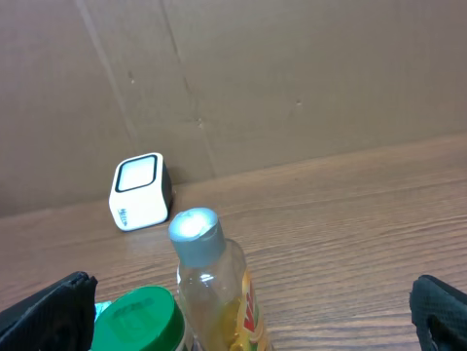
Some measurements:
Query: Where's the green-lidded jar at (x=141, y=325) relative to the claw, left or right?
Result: The green-lidded jar at (x=141, y=325)? left.
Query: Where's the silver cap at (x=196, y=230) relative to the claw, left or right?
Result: The silver cap at (x=196, y=230)? left.
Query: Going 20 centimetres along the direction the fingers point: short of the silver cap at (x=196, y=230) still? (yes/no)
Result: no
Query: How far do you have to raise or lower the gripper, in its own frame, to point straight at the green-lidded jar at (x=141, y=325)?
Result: Move the gripper 12.7 centimetres down.
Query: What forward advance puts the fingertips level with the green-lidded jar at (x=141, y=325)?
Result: 9.3 centimetres.
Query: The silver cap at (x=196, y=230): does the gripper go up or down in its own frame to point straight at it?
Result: Go down.
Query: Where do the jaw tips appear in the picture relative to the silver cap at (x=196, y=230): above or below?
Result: The jaw tips appear below the silver cap at (x=196, y=230) in the picture.
